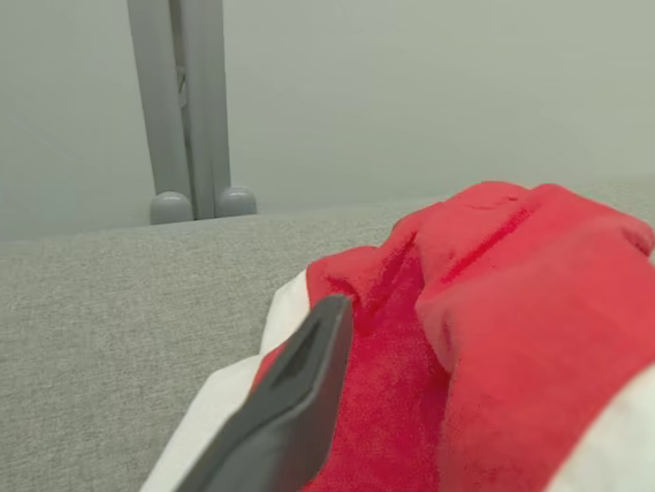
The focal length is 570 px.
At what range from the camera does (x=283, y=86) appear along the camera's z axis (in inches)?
24.04

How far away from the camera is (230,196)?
0.651 m

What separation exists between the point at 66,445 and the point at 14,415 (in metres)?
0.025

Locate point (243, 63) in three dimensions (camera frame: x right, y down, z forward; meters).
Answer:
(-0.078, -0.176, 0.587)

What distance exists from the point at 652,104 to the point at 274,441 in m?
0.910

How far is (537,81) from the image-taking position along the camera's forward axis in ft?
2.319

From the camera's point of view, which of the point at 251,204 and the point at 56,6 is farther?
the point at 251,204

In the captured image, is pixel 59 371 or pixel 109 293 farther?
pixel 109 293

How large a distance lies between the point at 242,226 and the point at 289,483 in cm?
27.8

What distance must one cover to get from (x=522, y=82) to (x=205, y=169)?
399mm

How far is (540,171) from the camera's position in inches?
30.93

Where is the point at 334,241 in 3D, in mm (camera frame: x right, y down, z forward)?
(5, -2, 326)

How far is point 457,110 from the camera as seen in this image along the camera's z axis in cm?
69.1

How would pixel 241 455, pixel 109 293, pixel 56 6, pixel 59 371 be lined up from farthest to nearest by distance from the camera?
pixel 56 6, pixel 109 293, pixel 59 371, pixel 241 455

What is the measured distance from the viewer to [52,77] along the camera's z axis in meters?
0.540

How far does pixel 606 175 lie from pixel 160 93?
2.133ft

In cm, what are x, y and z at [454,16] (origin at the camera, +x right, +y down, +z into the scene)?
(14.1, -25.5, 62.6)

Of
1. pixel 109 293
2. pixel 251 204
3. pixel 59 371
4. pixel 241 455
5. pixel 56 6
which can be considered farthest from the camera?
pixel 251 204

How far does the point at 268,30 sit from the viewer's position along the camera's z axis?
577 mm

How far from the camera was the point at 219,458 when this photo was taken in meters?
0.073

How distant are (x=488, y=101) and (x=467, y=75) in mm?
50

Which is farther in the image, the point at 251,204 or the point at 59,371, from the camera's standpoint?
the point at 251,204

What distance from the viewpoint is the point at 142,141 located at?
0.593 meters
